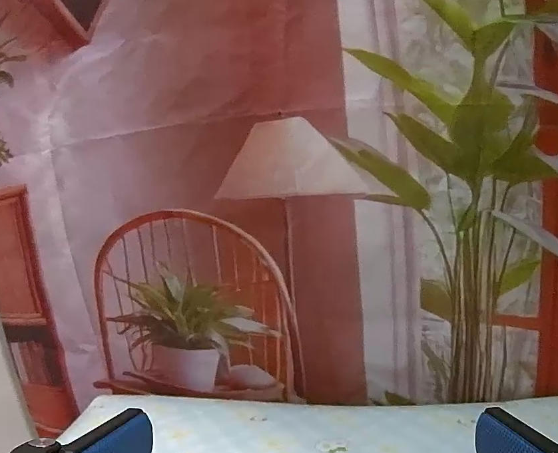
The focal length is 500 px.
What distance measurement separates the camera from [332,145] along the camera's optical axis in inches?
29.40

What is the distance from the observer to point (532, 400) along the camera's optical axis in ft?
2.193

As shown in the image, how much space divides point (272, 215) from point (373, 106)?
0.234 m

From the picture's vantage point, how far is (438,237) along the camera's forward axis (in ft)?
2.369

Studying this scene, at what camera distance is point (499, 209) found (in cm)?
68.5

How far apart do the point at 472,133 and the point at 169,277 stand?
565mm

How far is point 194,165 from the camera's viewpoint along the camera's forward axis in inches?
32.46

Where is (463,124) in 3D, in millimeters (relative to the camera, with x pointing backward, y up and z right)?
(-680, 154, 264)

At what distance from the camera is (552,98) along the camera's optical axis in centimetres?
62.9

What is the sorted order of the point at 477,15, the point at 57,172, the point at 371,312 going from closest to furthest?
the point at 477,15, the point at 371,312, the point at 57,172

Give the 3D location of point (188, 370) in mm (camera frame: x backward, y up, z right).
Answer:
(-905, -268, -174)

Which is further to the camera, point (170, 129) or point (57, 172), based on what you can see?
point (57, 172)

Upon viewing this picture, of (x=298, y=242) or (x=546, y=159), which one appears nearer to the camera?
(x=546, y=159)

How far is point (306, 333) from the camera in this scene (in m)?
0.822

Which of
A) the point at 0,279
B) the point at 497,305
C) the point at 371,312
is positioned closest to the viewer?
the point at 497,305

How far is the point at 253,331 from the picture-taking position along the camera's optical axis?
85.0cm

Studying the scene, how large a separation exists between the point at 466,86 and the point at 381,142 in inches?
6.03

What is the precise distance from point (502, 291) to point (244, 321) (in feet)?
1.419

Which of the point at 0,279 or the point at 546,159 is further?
the point at 0,279

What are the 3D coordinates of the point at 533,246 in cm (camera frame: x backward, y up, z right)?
(-67.5, -2.1, 37.8)

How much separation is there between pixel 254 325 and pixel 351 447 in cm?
29.6

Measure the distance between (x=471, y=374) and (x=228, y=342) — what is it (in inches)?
16.70

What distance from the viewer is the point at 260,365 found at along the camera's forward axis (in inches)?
33.82
